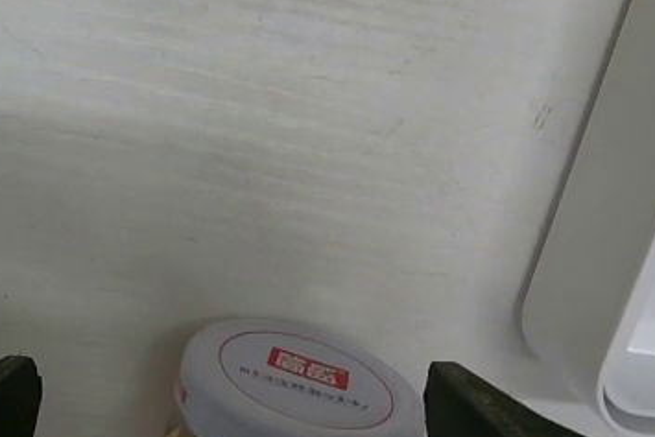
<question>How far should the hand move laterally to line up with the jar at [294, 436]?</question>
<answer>1.3 centimeters right</answer>
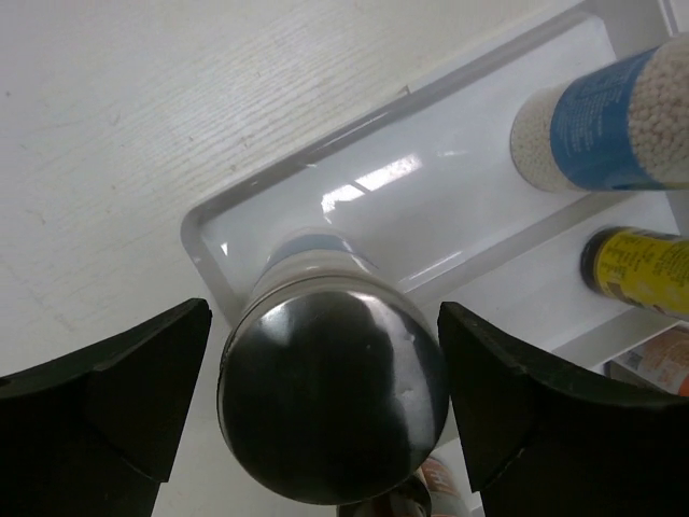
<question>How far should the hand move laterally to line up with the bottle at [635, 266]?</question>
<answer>16.1 centimeters right</answer>
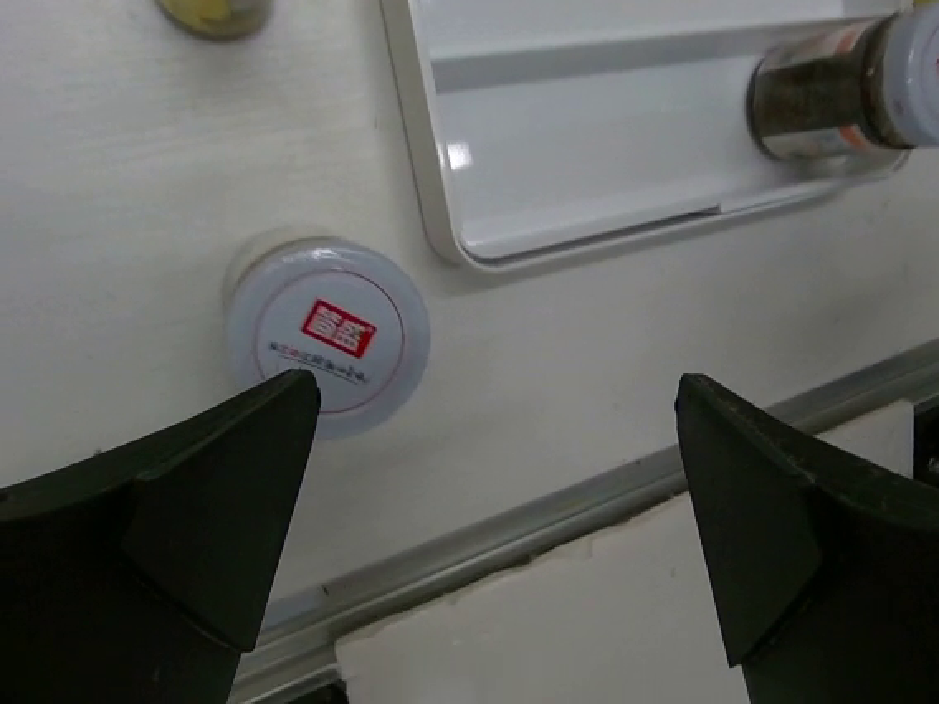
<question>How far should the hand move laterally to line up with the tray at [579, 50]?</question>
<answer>3.3 centimeters right</answer>
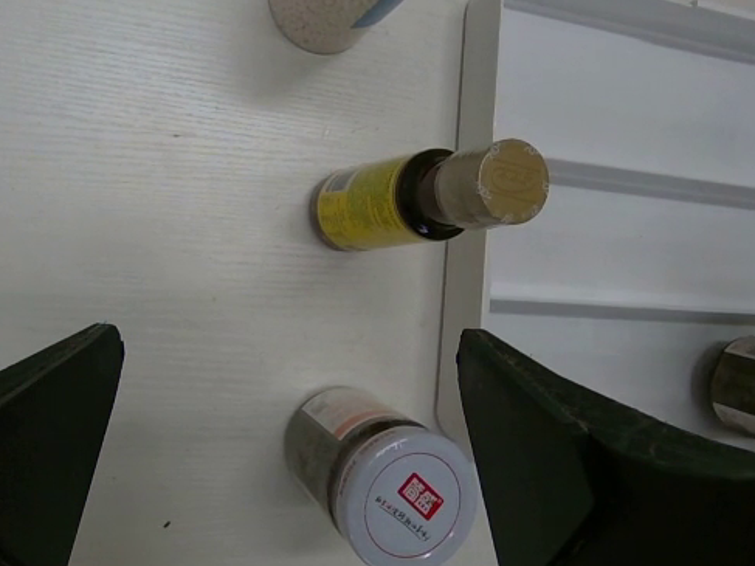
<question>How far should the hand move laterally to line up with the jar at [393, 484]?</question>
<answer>4.0 centimeters right</answer>
